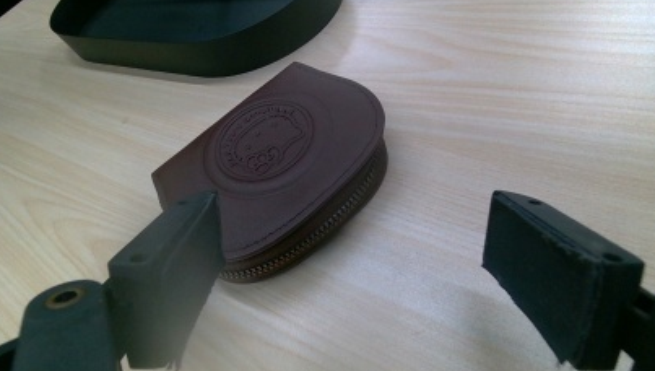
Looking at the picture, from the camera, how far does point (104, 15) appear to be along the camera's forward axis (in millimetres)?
366

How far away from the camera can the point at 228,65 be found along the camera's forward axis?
238mm

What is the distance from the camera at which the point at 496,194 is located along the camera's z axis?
9.2 cm

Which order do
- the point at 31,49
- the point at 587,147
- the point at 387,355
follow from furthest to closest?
1. the point at 31,49
2. the point at 587,147
3. the point at 387,355

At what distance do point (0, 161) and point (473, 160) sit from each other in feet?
1.105

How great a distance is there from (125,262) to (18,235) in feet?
0.715

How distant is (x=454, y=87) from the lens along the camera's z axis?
0.612ft

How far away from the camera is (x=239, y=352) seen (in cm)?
14.2

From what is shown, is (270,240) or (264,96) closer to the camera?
(270,240)

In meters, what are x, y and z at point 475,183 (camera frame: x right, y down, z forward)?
(0.064, -0.001, 0.155)

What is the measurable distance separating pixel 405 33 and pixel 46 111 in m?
0.295

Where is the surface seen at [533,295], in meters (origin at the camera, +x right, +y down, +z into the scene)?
(0.046, 0.025, 0.079)

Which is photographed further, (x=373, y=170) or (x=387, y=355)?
(x=373, y=170)

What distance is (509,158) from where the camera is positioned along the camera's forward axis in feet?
0.514

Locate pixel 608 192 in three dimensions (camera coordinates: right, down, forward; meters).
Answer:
(0.109, 0.003, 0.138)

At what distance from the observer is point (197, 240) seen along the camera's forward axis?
0.080 m

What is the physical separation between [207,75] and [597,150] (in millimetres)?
232

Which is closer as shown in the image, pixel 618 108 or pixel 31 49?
pixel 618 108

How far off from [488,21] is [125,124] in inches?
9.69

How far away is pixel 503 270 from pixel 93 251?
201mm

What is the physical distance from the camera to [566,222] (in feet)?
0.252

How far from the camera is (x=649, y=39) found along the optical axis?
0.171 m

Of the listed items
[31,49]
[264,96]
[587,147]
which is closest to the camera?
[587,147]
